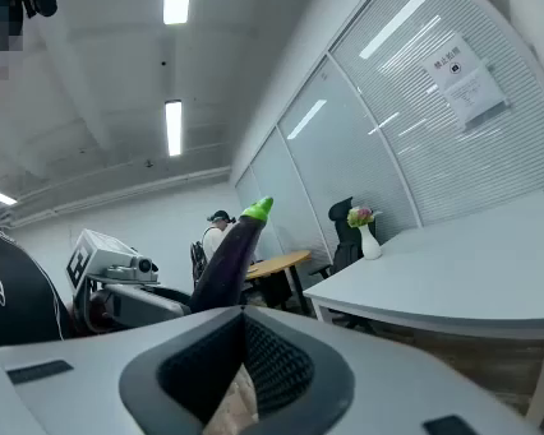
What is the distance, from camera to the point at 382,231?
1638 mm

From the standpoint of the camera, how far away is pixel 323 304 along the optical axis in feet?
2.87

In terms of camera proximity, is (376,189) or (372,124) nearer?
(372,124)

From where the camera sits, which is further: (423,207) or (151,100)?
(151,100)

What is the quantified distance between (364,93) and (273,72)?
55.89 inches

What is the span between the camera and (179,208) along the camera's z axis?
4053 millimetres

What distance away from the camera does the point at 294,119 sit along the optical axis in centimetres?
222.6

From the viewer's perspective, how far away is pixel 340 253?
1773mm

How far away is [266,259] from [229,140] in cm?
276.3

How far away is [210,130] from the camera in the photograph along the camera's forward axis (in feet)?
13.13

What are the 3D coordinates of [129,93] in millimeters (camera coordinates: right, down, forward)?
(-2350, -2122, 2398)

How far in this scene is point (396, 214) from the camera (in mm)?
1486

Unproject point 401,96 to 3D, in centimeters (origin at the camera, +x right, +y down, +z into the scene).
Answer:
(96.7, -87.3, 115.6)

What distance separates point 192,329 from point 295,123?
2.49m

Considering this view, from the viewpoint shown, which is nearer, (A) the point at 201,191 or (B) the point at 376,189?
(B) the point at 376,189

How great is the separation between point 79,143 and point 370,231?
16.820 ft

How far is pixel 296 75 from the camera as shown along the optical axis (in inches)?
75.46

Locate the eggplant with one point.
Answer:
(226, 257)
